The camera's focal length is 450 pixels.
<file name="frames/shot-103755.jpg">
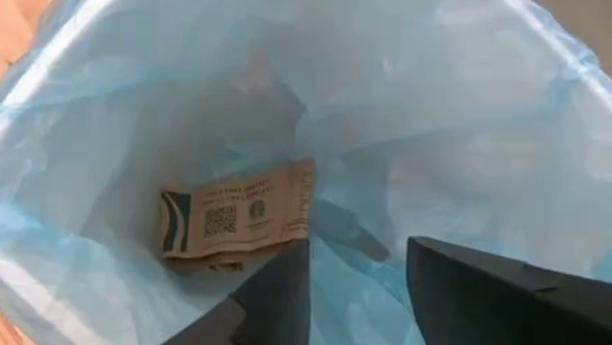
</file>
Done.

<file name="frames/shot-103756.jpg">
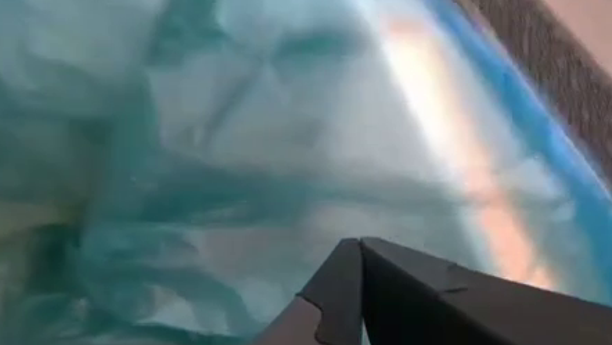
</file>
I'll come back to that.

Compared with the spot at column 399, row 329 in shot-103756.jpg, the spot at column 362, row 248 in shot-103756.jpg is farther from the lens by 1.3 in.
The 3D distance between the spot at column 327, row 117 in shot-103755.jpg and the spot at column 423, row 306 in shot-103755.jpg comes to 5.8 in.
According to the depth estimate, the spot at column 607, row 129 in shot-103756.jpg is 30.5 in from the camera.
